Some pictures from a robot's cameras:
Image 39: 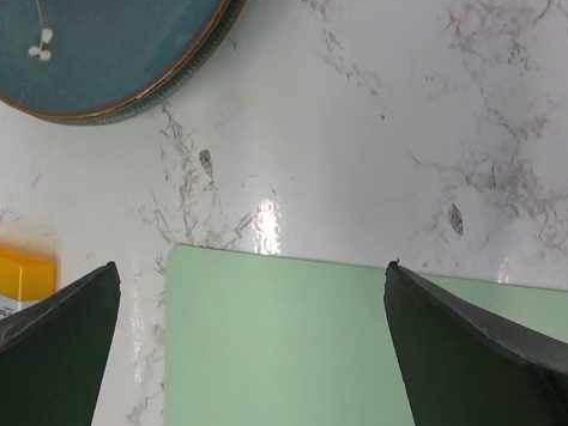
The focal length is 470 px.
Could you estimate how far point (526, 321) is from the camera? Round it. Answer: It's roughly 8 in from the lens.
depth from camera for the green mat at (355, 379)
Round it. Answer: That's 9 in.
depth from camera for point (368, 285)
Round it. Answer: Estimated at 9 in.
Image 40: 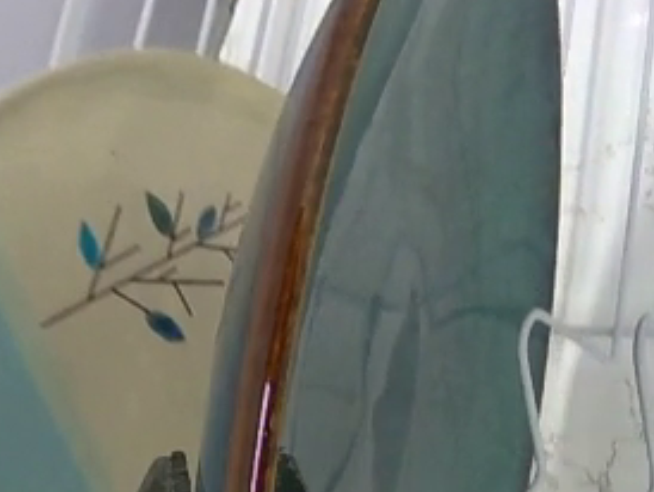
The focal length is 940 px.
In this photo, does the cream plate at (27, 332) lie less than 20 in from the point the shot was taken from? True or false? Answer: true
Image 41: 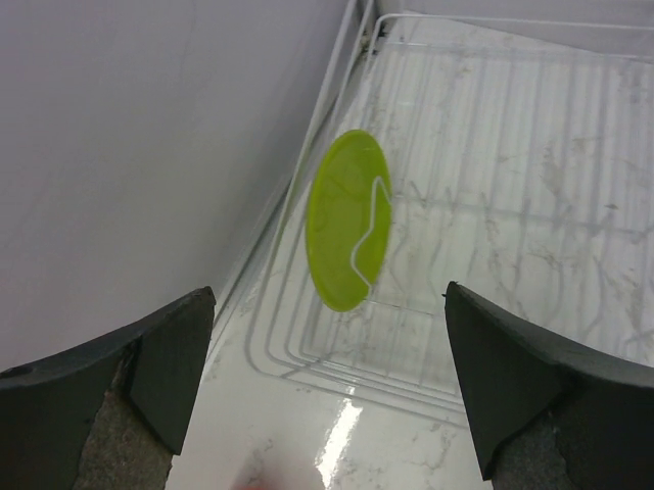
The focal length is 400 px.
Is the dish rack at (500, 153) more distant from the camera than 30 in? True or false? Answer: false
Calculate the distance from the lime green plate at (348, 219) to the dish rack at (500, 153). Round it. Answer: approx 8 in
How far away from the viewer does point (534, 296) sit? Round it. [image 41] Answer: I'd say 14 in.
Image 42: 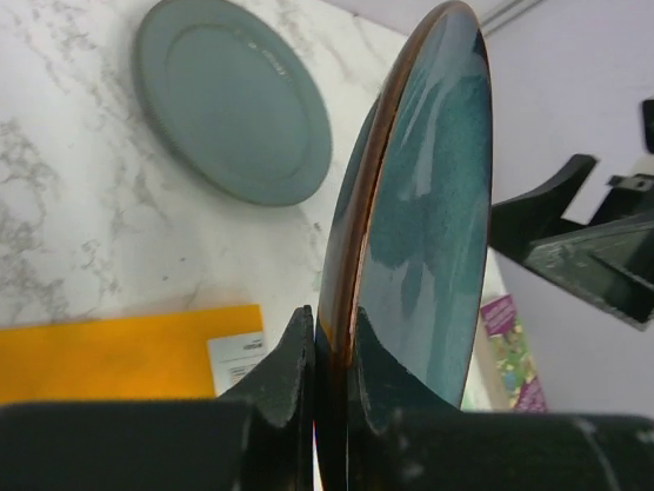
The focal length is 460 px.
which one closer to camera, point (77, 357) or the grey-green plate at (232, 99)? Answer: Point (77, 357) is nearer.
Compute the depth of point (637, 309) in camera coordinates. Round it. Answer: 10 in or so.
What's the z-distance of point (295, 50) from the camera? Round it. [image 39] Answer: 9 in or so.
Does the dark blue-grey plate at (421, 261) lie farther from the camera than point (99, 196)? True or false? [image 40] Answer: false
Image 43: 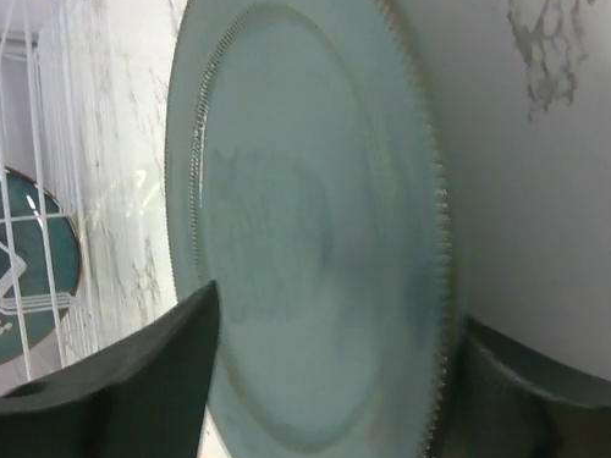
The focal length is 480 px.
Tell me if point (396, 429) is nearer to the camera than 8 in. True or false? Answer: true
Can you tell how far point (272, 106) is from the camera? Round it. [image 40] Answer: 12 in from the camera.
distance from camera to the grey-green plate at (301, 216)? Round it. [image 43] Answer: The depth is 8 in.
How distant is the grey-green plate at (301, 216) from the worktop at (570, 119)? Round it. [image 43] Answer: About 4 in apart.
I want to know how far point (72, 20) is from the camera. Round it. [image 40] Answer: Maybe 18 in.
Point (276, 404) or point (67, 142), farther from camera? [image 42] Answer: My answer is point (67, 142).
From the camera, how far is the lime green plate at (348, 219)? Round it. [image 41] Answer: 12 in from the camera.
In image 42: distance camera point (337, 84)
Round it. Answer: 24 in.
